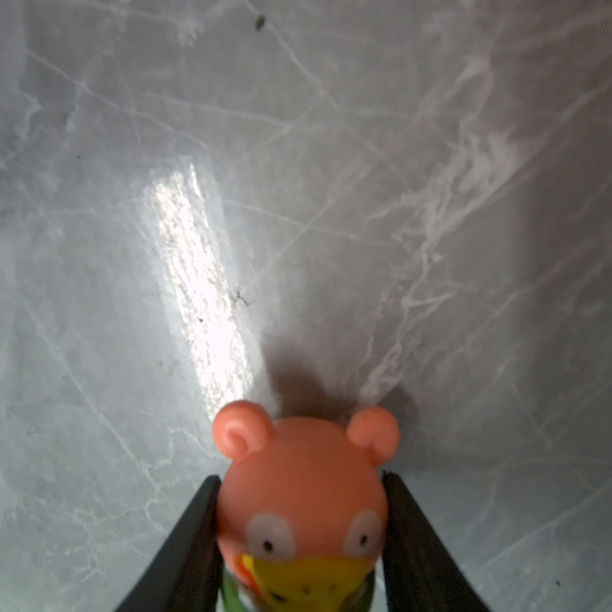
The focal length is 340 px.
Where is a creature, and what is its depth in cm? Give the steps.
Pixel: (301, 511)
Edge pixels: (217, 504), (387, 512)
Size in the image = √((387 - 217)² + (512 - 504)²) = 170 px
Physical size ≈ 3.9 cm
Depth = focal length × physical size / size in the image = 340 × 3.9 / 170 = 7.8 cm
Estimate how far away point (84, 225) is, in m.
0.09
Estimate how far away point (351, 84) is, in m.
0.08
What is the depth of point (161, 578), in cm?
6.2
